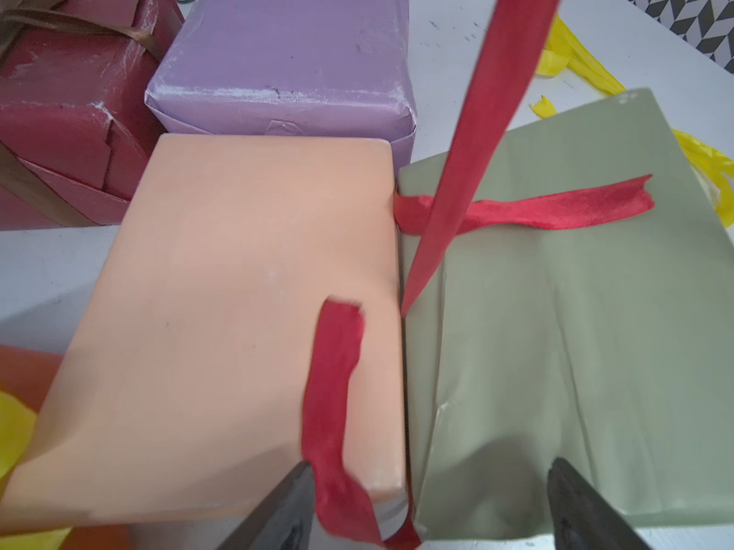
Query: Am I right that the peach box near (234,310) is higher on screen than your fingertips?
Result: yes
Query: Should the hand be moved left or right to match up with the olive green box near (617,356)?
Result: right
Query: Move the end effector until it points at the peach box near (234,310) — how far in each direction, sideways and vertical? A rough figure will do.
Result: 7 cm to the left / 2 cm up
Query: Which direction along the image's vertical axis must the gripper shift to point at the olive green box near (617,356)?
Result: up
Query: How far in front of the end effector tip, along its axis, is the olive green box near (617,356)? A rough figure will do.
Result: approximately 3 cm
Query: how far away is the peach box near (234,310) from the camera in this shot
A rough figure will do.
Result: approximately 13 cm
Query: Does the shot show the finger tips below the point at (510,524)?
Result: no
